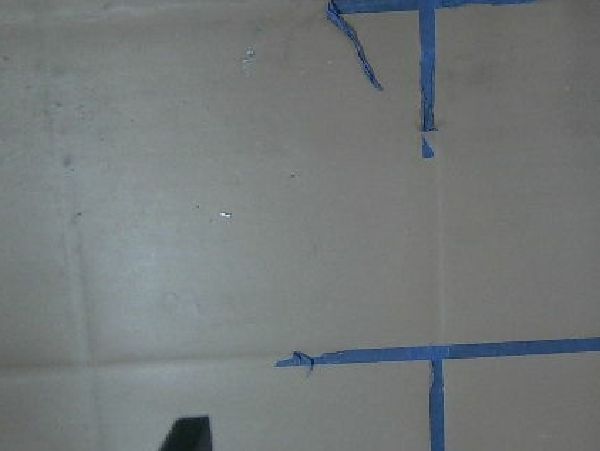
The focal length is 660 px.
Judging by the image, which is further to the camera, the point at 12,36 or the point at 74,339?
the point at 74,339

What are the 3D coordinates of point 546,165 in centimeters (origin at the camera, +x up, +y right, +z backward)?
(4.0, 16.7, -43.4)

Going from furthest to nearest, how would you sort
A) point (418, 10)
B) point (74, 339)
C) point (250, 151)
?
point (74, 339), point (250, 151), point (418, 10)

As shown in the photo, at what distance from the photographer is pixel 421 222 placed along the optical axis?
0.449 m

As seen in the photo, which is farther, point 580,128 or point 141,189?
point 141,189

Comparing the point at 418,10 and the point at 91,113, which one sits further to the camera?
the point at 91,113

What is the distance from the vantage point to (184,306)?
476 mm

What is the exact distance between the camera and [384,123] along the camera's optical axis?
1.434 feet

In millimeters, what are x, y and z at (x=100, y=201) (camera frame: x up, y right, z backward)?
(17, -135, -464)

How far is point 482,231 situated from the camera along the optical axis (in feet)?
1.466

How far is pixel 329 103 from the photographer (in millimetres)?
437

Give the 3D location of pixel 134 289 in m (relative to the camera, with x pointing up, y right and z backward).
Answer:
(-0.044, -0.114, -0.476)

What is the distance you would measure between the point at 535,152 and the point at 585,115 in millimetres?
41

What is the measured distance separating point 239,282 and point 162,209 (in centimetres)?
7.2

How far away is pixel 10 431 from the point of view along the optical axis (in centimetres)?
50.6

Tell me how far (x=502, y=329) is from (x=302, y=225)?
0.159 meters

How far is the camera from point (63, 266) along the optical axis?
0.476 m

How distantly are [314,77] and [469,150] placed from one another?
0.115 meters

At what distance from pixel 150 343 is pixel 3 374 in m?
0.108

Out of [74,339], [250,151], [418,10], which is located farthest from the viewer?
[74,339]

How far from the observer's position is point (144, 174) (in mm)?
458

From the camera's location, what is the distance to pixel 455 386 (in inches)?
18.59

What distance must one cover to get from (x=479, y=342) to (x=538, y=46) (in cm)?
20.8
